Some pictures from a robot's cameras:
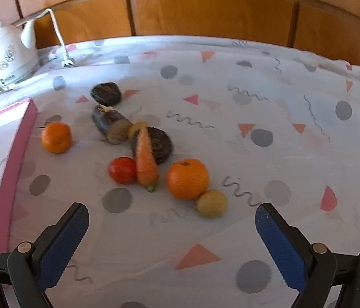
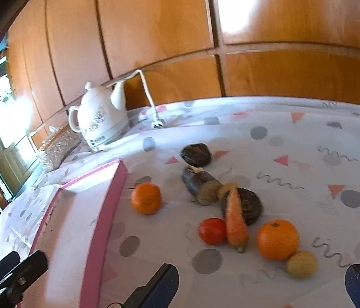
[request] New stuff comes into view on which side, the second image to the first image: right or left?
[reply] right
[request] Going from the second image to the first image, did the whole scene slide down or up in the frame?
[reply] up
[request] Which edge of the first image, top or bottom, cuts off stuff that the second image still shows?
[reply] top
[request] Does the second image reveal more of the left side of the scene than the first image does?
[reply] yes
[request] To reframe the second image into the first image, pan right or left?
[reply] right
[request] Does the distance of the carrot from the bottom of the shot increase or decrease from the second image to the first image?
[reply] increase
